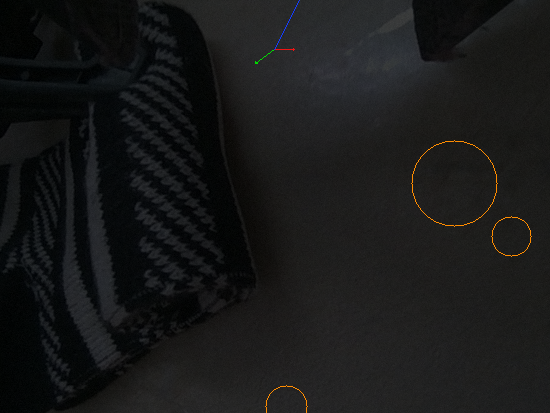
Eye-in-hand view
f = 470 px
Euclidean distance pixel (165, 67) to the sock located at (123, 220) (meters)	0.044
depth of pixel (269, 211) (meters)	0.127
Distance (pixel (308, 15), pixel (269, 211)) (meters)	0.056
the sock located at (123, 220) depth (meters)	0.113
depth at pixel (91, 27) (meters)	0.073
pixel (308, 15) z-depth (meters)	0.130
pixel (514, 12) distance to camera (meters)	0.100
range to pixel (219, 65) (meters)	0.145
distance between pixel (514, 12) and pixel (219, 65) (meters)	0.083
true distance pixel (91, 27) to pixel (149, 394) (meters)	0.108
